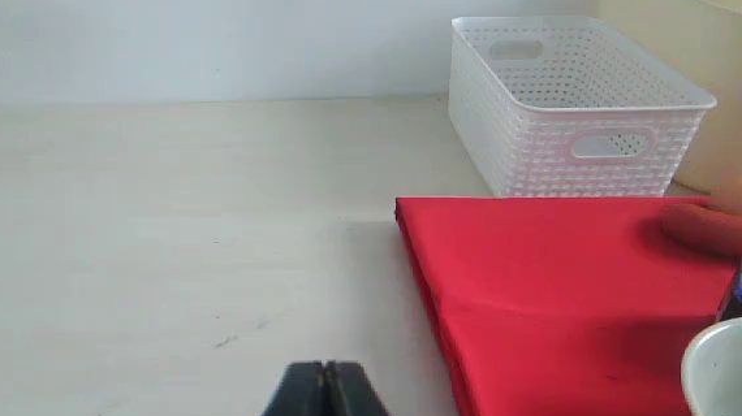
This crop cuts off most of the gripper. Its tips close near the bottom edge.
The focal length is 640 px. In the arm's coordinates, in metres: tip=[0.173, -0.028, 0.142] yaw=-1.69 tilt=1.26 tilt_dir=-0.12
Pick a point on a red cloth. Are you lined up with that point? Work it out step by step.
Red cloth: at (566, 308)
Where the gripper would land if lowered straight down: below the image
Offset right in the image ≈ 0.147 m
Offset up in the image ≈ 0.204 m
Image right, in the arm's axes = (cos(yaw), sin(yaw)) = (cos(-1.69), sin(-1.69)) = (-0.119, -0.993)
Image up, in the arm's axes = (-sin(yaw), cos(yaw)) = (0.993, -0.119)
Move = offset right × image right + offset up × image up = 0.147 × (-0.119, -0.993) + 0.204 × (0.993, -0.119) = (0.185, -0.170) m
New position = tip + move = (0.173, -0.028) + (0.185, -0.170) = (0.358, -0.198) m
Length of the move = √(0.185² + (-0.170)²) = 0.251 m
Lined up (within 0.02 m)? 0.251 ≥ 0.02, so no
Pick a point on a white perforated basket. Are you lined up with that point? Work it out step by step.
White perforated basket: at (547, 111)
Where the gripper would land if lowered straight down: below the image
Offset right in the image ≈ 0.153 m
Offset up in the image ≈ 0.327 m
Image right, in the arm's axes = (cos(yaw), sin(yaw)) = (cos(-1.69), sin(-1.69)) = (-0.119, -0.993)
Image up, in the arm's axes = (-sin(yaw), cos(yaw)) = (0.993, -0.119)
Move = offset right × image right + offset up × image up = 0.153 × (-0.119, -0.993) + 0.327 × (0.993, -0.119) = (0.307, -0.191) m
New position = tip + move = (0.173, -0.028) + (0.307, -0.191) = (0.480, -0.219) m
Length of the move = √(0.307² + (-0.191)²) = 0.362 m
Lined up (within 0.02 m)? 0.362 ≥ 0.02, so no
